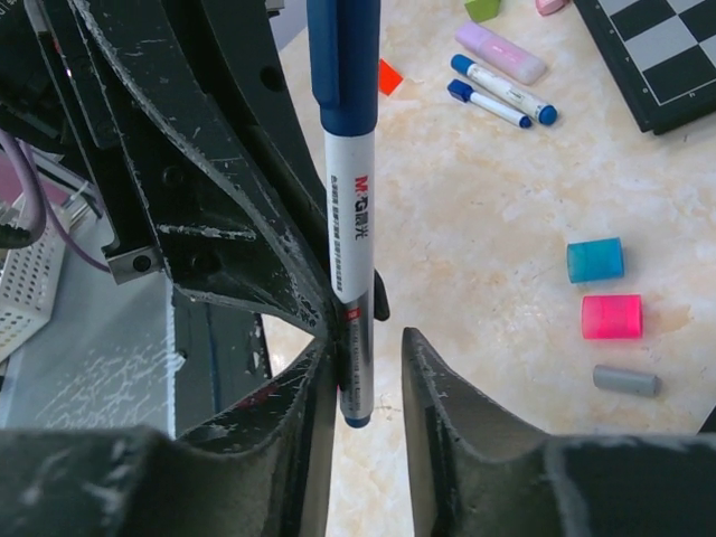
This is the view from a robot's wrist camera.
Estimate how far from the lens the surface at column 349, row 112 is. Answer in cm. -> Its depth is about 9.0 centimeters.
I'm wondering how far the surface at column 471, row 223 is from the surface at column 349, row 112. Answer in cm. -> 30.0 centimeters
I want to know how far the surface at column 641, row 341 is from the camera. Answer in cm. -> 26.2 centimeters or so.
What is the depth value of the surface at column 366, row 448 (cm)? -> The camera is 34.0 centimeters from the surface at column 366, row 448.
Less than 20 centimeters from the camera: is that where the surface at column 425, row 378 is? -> yes
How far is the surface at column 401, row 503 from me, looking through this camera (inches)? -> Around 12.0 inches.
